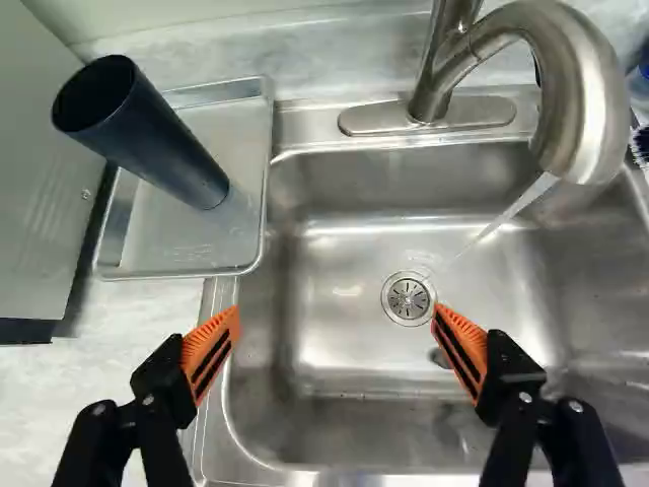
lens-to-faucet at column 581, row 92 distance ... 0.13 m
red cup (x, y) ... can't see any red cup
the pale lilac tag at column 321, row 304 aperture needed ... not found
metal tray visible ... yes
steel sink (x, y) ... column 336, row 381
dark blue cup (x, y) ... column 152, row 138
